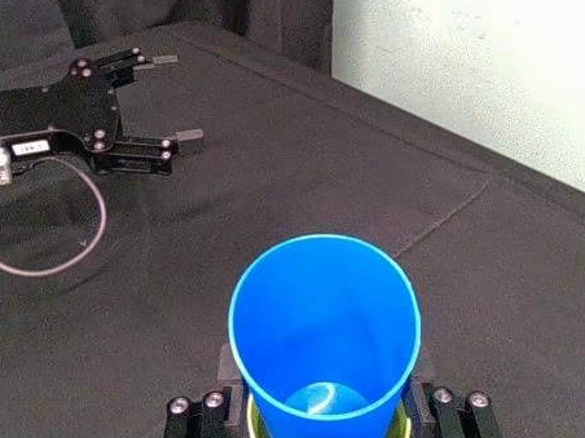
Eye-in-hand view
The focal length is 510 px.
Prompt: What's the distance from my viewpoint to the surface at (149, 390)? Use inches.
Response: 12.4

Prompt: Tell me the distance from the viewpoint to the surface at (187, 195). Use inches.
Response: 18.1

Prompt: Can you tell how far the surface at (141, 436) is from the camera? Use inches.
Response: 11.5

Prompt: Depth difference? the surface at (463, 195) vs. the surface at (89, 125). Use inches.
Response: 4.6

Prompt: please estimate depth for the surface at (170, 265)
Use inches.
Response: 15.6

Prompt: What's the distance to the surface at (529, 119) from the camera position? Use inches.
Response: 29.0

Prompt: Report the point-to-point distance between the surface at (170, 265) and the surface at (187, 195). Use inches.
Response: 3.4

